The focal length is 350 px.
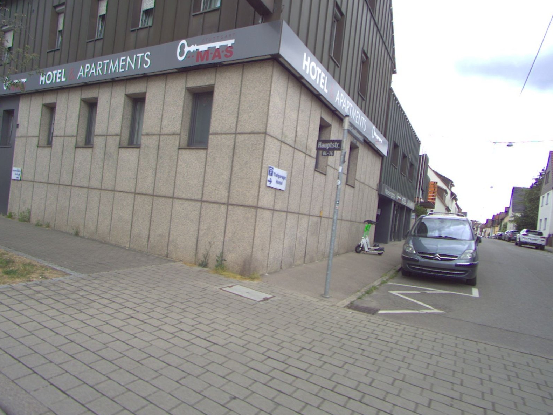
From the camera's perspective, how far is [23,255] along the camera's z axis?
6.55 m

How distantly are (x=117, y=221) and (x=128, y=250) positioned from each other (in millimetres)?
968

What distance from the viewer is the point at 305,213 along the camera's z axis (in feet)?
28.8

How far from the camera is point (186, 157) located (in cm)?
778

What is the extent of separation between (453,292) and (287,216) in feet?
13.5

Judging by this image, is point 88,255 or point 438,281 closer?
point 88,255

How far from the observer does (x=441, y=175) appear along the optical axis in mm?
62933

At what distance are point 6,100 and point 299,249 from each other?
12.1 m

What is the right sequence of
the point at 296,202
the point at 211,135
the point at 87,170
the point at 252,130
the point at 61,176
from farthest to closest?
1. the point at 61,176
2. the point at 87,170
3. the point at 296,202
4. the point at 211,135
5. the point at 252,130

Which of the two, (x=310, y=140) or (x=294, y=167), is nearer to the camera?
(x=294, y=167)

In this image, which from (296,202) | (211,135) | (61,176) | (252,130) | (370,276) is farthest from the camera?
(61,176)

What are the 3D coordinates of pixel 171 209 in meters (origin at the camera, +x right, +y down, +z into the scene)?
(-2.45, 0.05, 7.92)

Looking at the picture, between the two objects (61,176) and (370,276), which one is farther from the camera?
(61,176)

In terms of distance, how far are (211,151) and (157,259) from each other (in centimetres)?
263

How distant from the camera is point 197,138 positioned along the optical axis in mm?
8209

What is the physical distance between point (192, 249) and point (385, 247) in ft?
34.9

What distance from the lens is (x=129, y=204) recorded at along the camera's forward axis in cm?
865

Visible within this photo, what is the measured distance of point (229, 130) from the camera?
284 inches

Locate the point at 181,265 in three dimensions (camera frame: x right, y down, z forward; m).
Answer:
(-2.01, 1.20, 7.25)

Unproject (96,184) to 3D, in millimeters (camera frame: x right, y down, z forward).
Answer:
(-4949, -592, 9316)

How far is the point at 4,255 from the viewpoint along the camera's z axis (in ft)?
20.7

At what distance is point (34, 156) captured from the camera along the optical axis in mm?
11084

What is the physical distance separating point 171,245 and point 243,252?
203 centimetres
